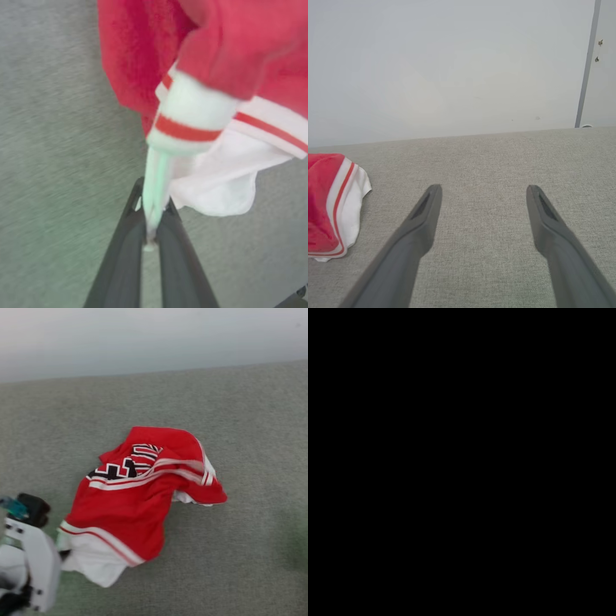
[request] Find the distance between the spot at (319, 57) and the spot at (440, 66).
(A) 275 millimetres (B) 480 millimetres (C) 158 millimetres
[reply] A
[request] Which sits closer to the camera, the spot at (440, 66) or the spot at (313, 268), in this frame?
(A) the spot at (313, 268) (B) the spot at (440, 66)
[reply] A
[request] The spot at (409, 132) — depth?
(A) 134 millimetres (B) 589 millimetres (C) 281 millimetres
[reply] B
